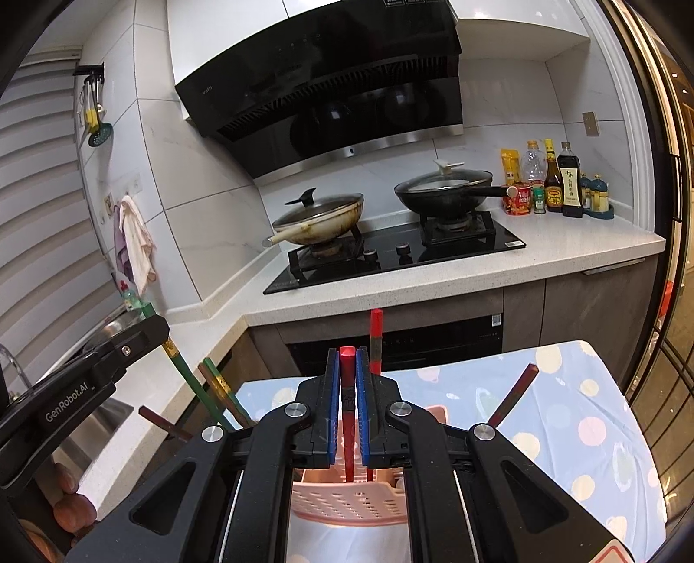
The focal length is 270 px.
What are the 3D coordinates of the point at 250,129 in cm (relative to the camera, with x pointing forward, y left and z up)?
(82.6, 36.9, 60.6)

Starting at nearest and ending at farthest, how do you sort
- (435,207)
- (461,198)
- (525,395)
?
(525,395), (461,198), (435,207)

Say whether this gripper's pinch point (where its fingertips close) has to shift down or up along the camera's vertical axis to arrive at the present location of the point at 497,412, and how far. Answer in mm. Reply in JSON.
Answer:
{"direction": "down", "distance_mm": 44}

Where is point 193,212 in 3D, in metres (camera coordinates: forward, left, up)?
(0.733, 0.498, 0.251)

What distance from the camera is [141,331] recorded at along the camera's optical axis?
11.6cm

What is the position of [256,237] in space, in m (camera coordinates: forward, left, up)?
(1.086, 0.393, 0.229)

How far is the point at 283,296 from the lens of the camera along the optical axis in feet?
2.41

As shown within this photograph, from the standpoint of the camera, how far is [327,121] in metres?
0.84

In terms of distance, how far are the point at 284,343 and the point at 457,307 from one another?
1.563 ft

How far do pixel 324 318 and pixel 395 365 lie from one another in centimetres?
23.8

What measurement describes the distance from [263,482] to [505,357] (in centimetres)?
42.0

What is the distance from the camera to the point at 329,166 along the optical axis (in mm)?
1041

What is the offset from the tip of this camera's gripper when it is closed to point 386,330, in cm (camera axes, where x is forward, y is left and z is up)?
(53.0, -9.2, -6.2)

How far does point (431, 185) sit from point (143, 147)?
857 millimetres

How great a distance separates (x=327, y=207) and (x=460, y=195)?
0.39 metres

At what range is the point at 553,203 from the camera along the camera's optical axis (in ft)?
2.45

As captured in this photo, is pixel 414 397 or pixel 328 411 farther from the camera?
pixel 414 397

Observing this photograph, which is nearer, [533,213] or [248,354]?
[248,354]

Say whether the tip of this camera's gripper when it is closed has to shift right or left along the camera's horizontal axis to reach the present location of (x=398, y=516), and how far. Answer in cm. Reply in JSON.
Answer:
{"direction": "right", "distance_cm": 5.2}

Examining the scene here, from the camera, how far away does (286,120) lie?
2.695 feet

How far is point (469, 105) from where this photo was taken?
0.82 metres

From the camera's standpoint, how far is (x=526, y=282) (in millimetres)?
536

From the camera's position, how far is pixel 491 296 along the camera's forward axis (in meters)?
0.57

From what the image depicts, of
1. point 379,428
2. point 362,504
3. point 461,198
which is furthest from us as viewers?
point 461,198

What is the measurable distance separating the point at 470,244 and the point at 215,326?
74.4 cm

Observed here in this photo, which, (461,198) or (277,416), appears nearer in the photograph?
(277,416)

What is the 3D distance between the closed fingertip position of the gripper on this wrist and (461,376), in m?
0.31
